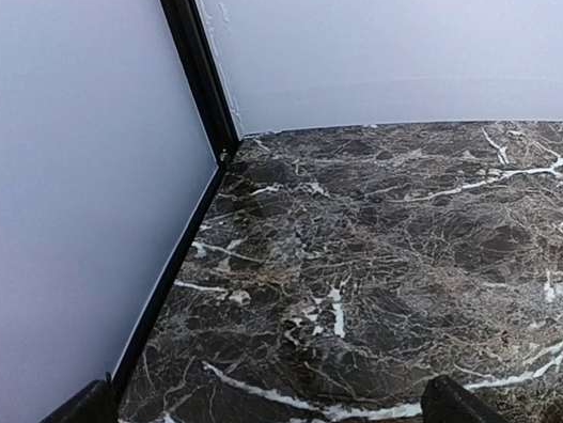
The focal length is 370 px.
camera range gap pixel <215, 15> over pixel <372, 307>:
157 mm
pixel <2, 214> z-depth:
181 mm
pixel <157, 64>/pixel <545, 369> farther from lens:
Pixel <157, 64>
